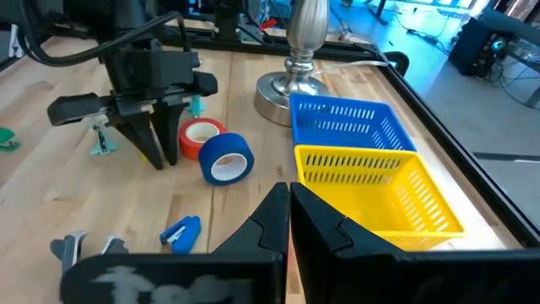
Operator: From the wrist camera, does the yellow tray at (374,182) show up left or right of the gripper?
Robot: Right.
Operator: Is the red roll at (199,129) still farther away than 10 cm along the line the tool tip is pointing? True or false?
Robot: True.
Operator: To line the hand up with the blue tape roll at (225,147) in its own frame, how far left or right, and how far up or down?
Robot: 6 cm to the left; 4 cm down.
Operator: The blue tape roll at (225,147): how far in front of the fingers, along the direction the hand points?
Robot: Approx. 18 cm.
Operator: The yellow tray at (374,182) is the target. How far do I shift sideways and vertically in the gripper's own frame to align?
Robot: 12 cm to the right; 11 cm down.
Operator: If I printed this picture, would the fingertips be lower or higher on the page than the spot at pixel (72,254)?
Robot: Higher.
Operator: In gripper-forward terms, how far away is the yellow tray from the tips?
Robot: Approx. 22 cm.
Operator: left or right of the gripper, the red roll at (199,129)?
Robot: Left.
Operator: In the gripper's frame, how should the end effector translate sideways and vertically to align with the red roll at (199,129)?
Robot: 10 cm to the left; 5 cm down.
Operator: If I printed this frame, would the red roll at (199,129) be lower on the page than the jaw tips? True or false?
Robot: False.
